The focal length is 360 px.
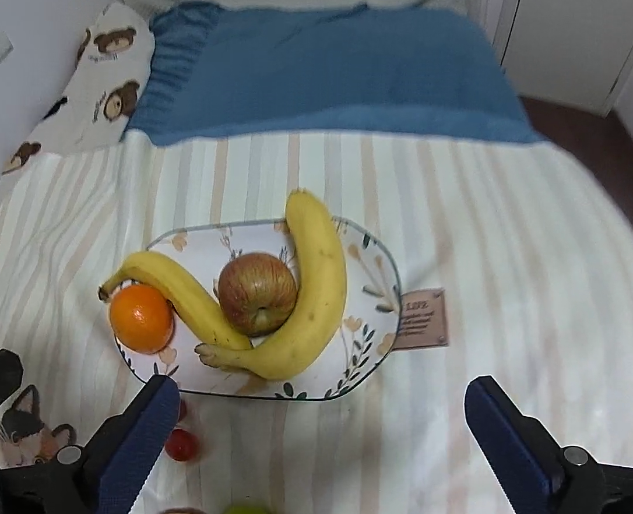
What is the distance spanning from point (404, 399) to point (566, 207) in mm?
242

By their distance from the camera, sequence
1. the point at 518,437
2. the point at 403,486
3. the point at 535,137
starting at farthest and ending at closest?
the point at 535,137, the point at 403,486, the point at 518,437

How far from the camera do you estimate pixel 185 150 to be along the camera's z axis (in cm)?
37.7

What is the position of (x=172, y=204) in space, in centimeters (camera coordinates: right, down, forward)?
(-15.5, -5.7, 36.5)

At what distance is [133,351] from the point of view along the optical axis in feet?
0.980

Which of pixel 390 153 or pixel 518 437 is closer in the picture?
pixel 518 437

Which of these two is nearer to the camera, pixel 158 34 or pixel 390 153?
pixel 390 153

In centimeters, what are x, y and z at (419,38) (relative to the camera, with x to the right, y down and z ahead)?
(34.3, -74.1, 101.4)

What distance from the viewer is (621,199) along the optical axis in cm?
121.6

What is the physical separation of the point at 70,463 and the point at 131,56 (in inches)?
51.03

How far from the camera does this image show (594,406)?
19.5 cm

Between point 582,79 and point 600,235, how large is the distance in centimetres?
186.2

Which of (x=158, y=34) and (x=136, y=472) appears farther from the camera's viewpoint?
(x=158, y=34)

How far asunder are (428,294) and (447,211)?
3.66 inches

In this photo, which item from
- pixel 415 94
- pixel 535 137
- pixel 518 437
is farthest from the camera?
pixel 415 94

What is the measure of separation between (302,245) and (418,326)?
111 mm

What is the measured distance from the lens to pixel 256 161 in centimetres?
37.1

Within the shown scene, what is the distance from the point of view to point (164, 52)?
1068 millimetres

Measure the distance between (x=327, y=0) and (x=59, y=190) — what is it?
1268 mm

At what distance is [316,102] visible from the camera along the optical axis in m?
0.887

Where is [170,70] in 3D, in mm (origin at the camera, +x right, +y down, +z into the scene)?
(-487, -631, 1018)

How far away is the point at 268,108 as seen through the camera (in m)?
0.892

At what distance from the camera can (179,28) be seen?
112.9 centimetres
